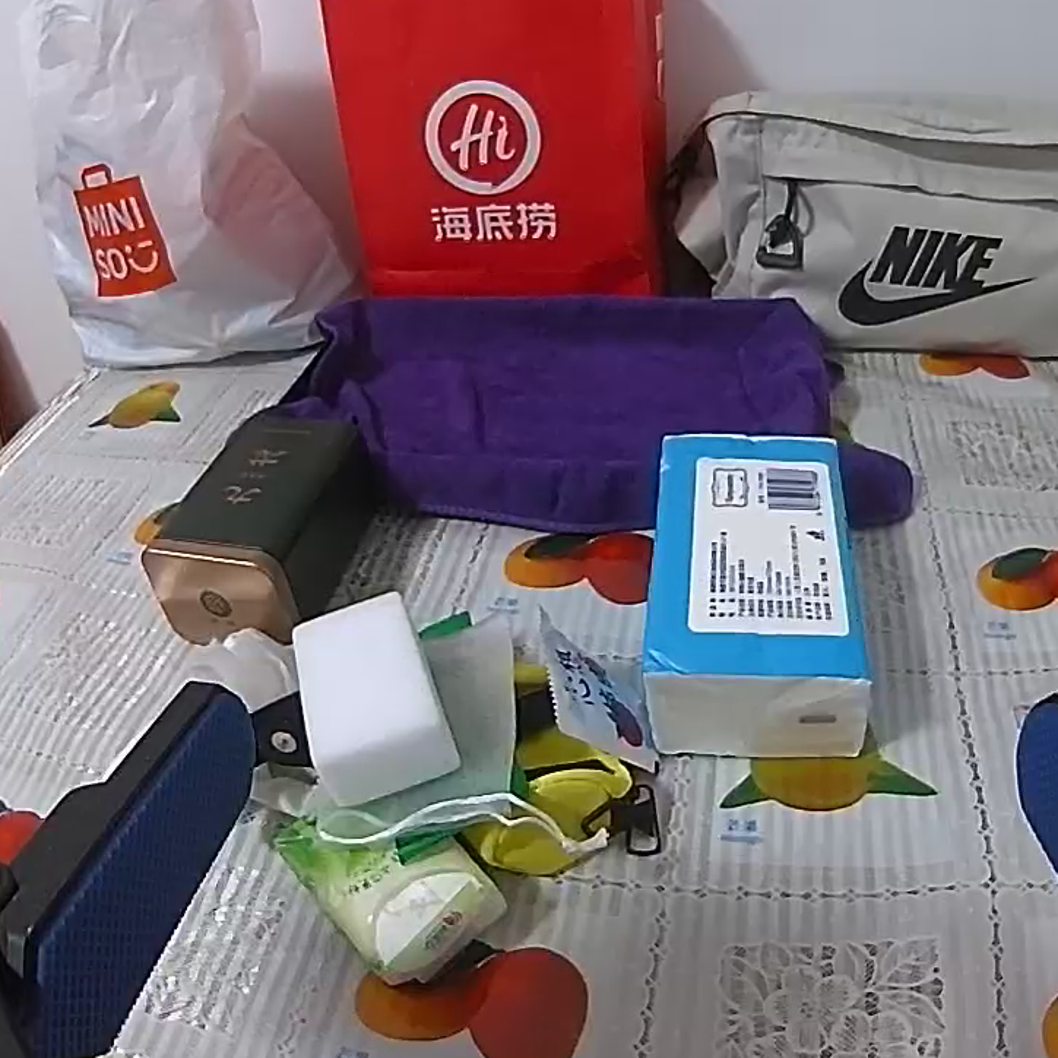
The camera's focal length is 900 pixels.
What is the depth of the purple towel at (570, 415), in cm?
56.4
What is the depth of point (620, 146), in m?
0.604
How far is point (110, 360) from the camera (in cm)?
66.9
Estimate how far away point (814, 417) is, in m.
0.520
